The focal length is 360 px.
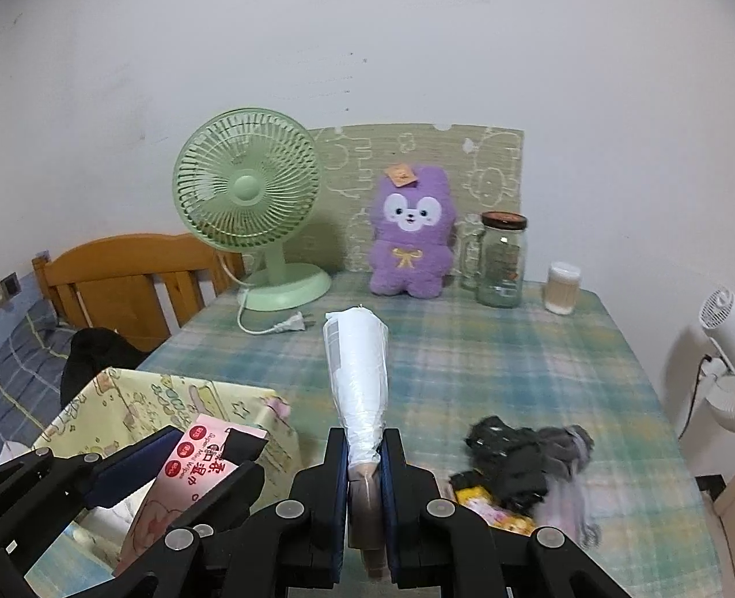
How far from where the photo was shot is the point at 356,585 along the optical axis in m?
0.182

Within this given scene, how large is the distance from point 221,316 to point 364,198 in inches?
12.83

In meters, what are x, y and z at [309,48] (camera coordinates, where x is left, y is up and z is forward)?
(0.101, 0.461, 0.523)

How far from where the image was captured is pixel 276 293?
0.580 meters

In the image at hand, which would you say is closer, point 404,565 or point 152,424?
point 404,565

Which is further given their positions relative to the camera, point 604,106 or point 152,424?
point 604,106

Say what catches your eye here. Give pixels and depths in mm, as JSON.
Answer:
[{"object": "white plastic pack", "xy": [357, 368], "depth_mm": 116}]

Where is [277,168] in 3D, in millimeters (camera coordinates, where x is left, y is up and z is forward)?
(119, 180, 450)

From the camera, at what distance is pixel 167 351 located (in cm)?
47.3

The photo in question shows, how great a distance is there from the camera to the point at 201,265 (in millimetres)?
730

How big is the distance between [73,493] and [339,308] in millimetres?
484

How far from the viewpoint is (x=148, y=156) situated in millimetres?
666

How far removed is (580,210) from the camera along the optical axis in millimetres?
545

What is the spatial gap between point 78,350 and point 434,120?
92.0 cm

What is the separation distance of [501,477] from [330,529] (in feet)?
0.599

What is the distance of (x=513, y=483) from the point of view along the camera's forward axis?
0.646 feet

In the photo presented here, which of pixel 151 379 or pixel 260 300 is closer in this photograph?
pixel 151 379

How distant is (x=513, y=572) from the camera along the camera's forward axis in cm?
5.6
